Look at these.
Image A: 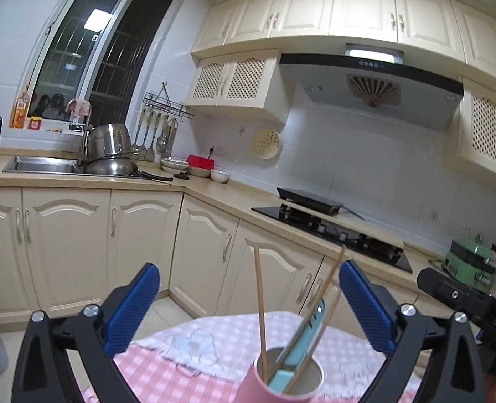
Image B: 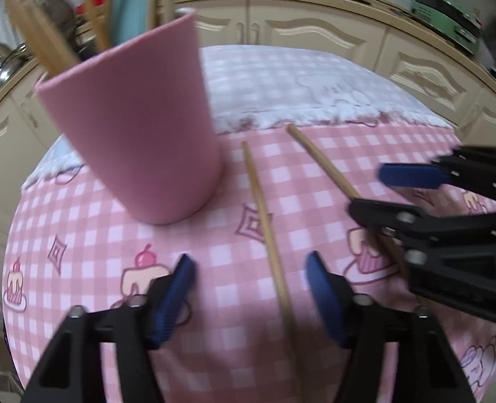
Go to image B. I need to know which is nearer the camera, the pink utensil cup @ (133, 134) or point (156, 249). pink utensil cup @ (133, 134)
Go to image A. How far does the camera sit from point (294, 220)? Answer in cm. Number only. 101.3
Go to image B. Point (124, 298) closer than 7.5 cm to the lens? no
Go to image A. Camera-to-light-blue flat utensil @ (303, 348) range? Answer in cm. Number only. 20.7
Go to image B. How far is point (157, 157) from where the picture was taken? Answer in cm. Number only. 8.8
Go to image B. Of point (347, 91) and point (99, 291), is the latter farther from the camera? no
